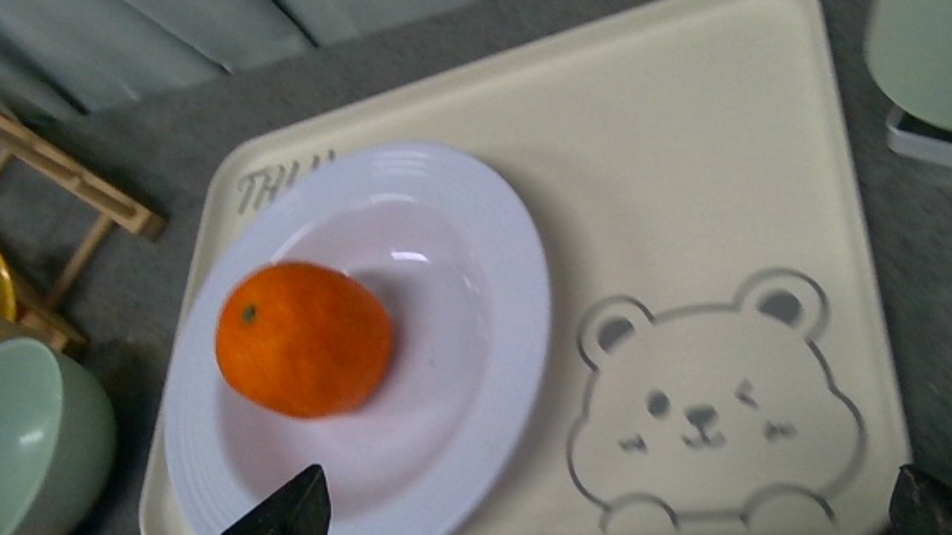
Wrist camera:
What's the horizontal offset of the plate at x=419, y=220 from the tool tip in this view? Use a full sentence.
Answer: Seen from the wrist camera, the plate at x=419, y=220 is offset from the fingertips by 7 cm to the left.
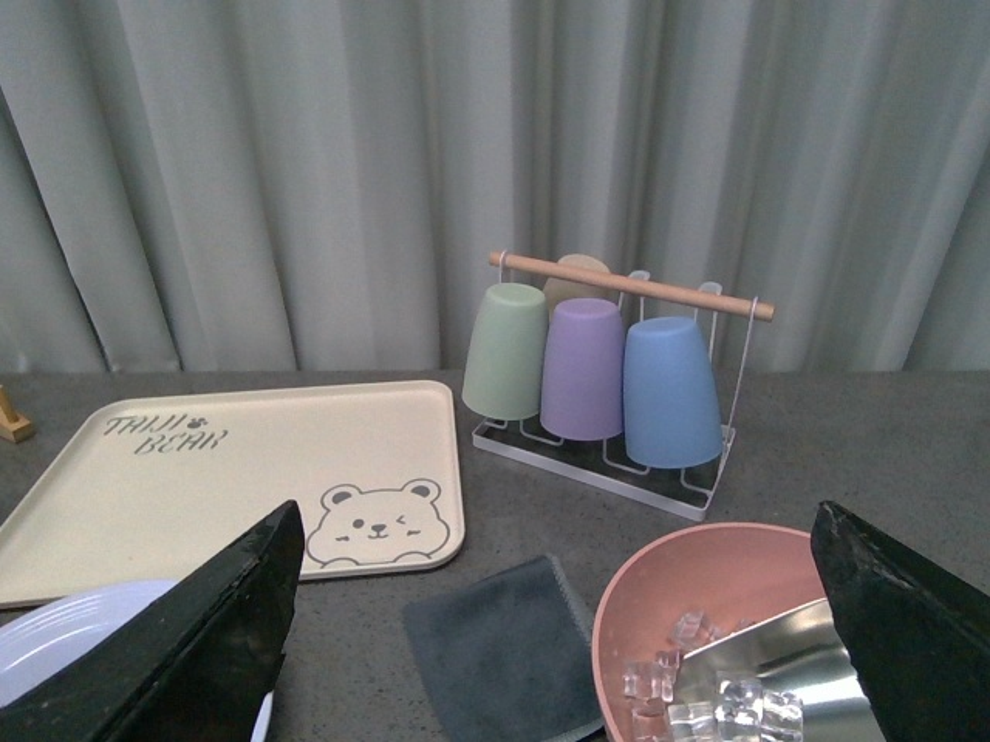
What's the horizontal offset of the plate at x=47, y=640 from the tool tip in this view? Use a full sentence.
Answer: Seen from the wrist camera, the plate at x=47, y=640 is offset from the fingertips by 30 cm to the left.
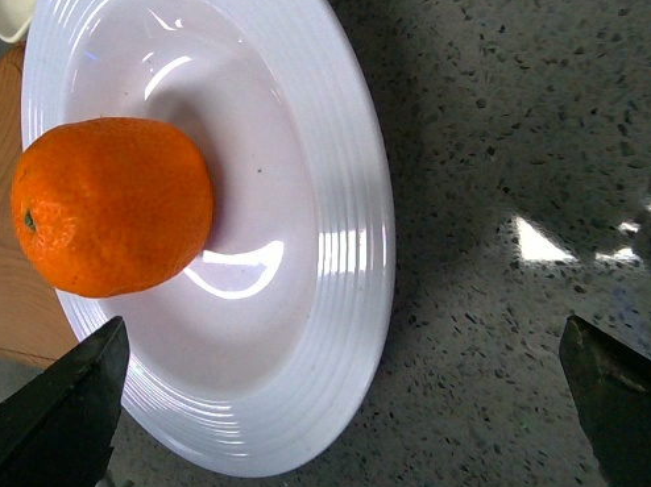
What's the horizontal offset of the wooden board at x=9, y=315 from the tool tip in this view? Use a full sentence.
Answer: Seen from the wrist camera, the wooden board at x=9, y=315 is offset from the fingertips by 23 cm to the left.
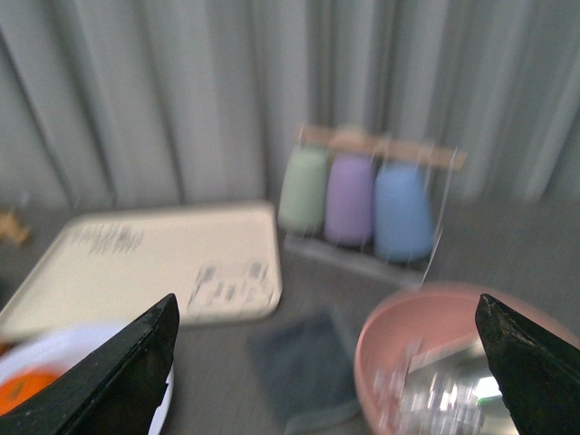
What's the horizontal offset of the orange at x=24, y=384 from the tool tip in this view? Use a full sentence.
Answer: Seen from the wrist camera, the orange at x=24, y=384 is offset from the fingertips by 28 cm to the left.
